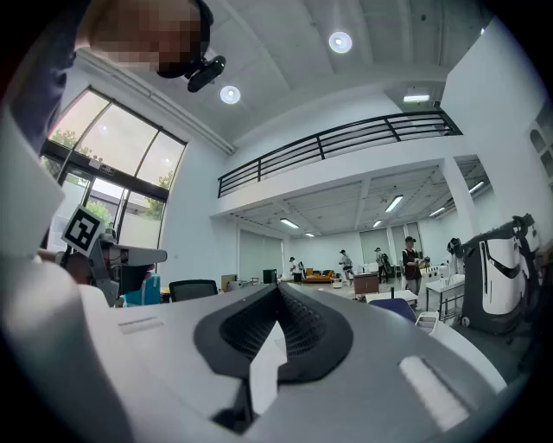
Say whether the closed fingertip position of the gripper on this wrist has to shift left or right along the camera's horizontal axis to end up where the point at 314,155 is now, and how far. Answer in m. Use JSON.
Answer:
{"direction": "right", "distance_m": 0.703}

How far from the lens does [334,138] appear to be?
2257 mm

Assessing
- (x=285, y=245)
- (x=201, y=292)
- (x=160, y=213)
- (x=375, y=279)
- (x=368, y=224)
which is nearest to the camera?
(x=201, y=292)

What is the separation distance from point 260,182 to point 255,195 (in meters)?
0.297

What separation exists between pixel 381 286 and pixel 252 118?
23.195 feet

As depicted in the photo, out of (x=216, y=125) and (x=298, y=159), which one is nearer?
(x=298, y=159)

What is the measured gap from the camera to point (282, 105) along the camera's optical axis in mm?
3062

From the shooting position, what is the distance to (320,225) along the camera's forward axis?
5285 millimetres

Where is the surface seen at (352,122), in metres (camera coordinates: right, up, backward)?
(1.474, 1.950, -2.050)

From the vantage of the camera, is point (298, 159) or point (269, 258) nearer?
point (298, 159)

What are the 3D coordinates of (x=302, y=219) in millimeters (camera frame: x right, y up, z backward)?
(817, 17, -4482)

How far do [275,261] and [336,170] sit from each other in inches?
189.56

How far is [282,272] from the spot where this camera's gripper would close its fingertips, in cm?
642.5

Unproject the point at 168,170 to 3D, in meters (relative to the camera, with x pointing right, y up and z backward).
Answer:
(-2.973, 1.318, -2.776)

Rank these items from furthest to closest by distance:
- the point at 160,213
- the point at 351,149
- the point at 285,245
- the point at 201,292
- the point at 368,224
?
the point at 285,245 → the point at 368,224 → the point at 160,213 → the point at 351,149 → the point at 201,292

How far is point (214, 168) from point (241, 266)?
130.51 inches

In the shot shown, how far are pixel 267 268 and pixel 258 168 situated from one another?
13.035ft

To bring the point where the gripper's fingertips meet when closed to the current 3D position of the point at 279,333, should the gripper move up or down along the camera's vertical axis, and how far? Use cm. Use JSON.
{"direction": "down", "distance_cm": 61.7}

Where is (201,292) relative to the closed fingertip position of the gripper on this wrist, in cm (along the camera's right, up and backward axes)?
(-73.9, -64.1, -94.7)

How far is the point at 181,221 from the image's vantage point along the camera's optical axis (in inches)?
107.48

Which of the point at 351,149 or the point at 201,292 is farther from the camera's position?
the point at 351,149

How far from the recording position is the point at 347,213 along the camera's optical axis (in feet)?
13.166

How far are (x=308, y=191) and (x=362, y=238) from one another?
4254 mm

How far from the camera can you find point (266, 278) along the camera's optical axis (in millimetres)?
4604

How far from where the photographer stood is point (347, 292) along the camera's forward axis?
3.924 metres

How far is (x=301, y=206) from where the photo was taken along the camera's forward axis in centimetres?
348.0

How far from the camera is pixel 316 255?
5746 millimetres
